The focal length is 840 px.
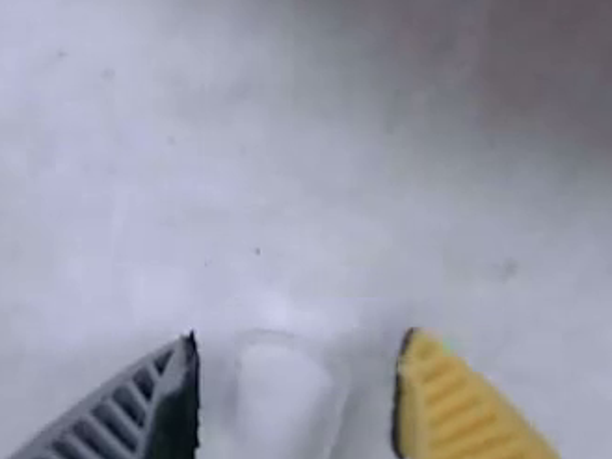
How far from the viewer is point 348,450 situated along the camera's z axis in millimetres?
151

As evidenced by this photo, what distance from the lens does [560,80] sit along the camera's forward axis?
0.419 ft

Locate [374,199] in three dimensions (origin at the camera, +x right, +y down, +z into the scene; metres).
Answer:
(0.011, -0.005, 0.136)

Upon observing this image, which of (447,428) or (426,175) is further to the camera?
(426,175)

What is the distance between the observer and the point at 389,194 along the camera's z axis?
13.5 centimetres

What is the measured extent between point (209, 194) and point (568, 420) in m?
0.072

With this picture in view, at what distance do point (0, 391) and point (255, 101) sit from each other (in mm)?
72

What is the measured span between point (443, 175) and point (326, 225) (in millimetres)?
20

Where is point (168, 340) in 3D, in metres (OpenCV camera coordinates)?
(-0.024, 0.020, 0.147)

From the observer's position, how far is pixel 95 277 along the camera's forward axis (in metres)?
0.145

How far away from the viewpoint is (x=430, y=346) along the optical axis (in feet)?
0.432

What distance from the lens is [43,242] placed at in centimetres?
14.3

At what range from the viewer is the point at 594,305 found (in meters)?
0.141

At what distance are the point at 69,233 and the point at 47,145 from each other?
15 millimetres

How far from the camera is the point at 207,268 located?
0.143 meters

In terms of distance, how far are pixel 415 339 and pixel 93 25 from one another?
0.071 m

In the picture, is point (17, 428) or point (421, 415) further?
point (17, 428)

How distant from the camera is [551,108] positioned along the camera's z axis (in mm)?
129

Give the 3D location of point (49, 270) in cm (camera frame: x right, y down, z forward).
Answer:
(-4.5, 0.7, 14.5)

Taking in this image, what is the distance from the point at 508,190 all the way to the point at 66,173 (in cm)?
7.2

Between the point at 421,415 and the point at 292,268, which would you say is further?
the point at 292,268
